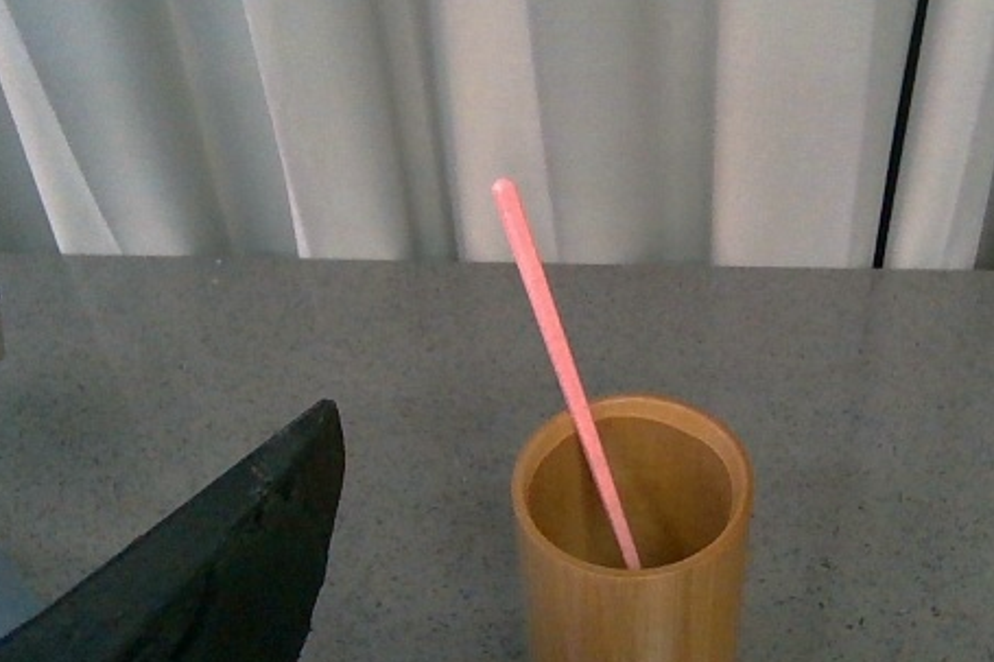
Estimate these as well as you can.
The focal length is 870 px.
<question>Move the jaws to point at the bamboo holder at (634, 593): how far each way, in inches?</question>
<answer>left by 0.1 inches, down by 6.1 inches</answer>
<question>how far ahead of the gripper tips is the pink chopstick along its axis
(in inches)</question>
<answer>about 6.7 inches</answer>
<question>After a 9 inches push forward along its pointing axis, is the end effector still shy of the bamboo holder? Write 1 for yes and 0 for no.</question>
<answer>0</answer>
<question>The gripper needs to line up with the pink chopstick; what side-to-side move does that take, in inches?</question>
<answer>left by 1.1 inches</answer>
